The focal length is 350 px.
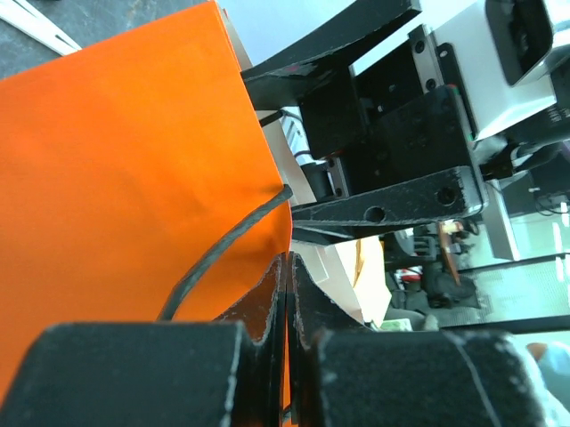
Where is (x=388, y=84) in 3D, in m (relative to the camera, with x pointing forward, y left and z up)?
(0.194, -0.055, 0.073)

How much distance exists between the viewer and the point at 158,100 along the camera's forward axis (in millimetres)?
143

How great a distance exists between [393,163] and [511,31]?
0.07 meters

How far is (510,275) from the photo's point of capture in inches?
166.93

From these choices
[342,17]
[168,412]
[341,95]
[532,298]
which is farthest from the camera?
[532,298]

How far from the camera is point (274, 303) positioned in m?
0.09

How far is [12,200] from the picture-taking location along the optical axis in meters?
0.14

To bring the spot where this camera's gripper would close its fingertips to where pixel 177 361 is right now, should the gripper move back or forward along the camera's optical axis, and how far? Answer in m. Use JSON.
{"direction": "back", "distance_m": 0.118}

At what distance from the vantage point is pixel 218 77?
0.473 ft

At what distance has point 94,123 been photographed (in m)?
0.14

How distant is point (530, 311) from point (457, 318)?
81.4cm

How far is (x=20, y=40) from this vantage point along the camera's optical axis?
33.4 cm

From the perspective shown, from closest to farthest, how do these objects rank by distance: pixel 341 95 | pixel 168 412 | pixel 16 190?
1. pixel 168 412
2. pixel 16 190
3. pixel 341 95

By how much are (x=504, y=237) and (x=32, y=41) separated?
1.16 m

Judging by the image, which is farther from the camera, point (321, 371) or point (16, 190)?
point (16, 190)

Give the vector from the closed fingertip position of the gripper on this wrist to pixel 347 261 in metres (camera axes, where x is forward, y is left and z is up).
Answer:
(0.752, -0.150, -0.101)

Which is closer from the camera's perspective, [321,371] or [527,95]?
[321,371]

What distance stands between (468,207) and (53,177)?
0.17 metres

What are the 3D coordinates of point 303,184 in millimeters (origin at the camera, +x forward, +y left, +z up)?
(549, -20, 47)

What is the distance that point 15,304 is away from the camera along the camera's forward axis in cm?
14.7

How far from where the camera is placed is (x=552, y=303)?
157.23 inches

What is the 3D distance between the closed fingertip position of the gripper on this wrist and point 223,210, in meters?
0.03

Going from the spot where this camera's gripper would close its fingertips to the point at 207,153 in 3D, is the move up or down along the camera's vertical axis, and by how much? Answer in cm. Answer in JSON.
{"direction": "up", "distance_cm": 4.5}

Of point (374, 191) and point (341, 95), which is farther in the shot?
point (341, 95)

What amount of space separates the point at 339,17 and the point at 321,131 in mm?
69

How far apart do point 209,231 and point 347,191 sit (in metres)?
0.10

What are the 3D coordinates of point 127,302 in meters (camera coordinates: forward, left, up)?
(0.150, 0.070, -0.038)
